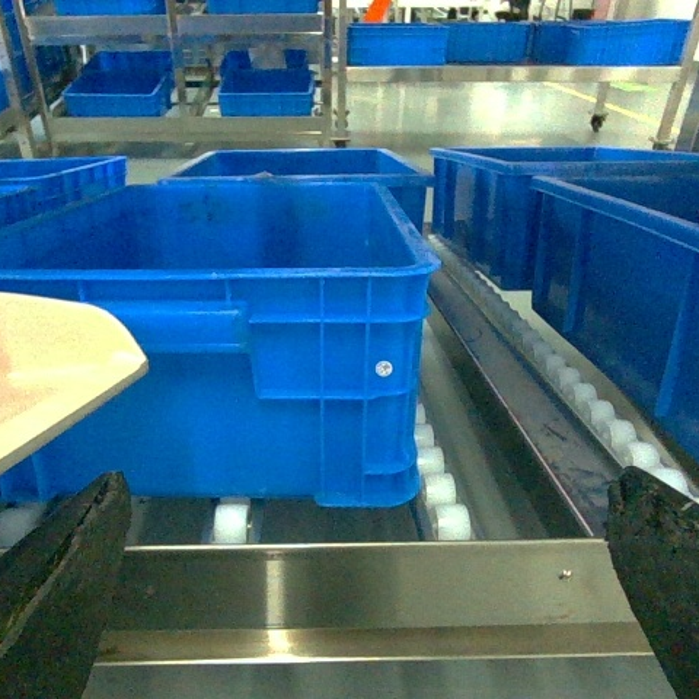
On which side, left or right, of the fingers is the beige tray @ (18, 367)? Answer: left
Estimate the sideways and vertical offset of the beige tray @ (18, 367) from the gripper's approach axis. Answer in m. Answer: left 0.163m, then down 0.084m
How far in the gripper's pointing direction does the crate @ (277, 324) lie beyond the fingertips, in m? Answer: 0.217m
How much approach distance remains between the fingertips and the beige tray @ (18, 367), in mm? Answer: 180mm
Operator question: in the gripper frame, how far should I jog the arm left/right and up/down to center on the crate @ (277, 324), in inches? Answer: left 1.2in, then down 3.0in
